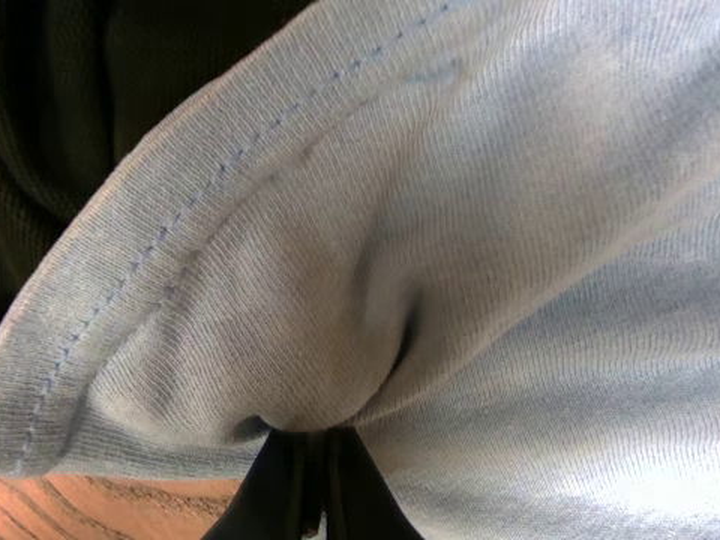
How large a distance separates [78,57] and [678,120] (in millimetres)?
91

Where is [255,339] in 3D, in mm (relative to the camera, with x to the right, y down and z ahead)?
(-18, 12, 81)

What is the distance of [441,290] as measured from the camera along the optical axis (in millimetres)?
87

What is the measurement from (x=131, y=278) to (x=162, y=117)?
0.087ft

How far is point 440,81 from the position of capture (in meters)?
0.075

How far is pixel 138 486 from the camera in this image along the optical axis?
99mm

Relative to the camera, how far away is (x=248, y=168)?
0.074 metres

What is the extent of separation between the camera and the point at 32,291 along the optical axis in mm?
74

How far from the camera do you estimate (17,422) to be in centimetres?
8.0

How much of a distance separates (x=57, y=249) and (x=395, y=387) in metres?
0.063

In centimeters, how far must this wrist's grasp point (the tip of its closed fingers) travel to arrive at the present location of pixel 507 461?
3.9

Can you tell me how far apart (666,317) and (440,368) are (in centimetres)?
4.2

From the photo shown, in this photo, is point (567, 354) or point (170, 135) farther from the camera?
point (567, 354)

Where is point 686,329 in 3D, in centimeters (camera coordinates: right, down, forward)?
(5.9, 1.1, 9.2)

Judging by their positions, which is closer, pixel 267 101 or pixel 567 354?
pixel 267 101

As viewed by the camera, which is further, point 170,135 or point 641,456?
point 641,456

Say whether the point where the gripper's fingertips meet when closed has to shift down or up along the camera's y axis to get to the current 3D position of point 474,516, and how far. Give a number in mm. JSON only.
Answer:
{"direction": "down", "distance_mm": 19}

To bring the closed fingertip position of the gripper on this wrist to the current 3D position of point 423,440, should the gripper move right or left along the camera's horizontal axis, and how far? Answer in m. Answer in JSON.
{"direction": "right", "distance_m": 0.021}

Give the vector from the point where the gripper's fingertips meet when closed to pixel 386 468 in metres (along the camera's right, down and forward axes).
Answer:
(0.014, 0.006, 0.005)

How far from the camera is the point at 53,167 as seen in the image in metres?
0.070

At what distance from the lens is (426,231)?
0.276 feet

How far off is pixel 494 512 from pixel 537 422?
0.080ft

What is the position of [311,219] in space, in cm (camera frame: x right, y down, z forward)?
(-0.8, -0.8, 7.8)

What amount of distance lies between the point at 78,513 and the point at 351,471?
7.1 centimetres

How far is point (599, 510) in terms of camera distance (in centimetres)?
10.5
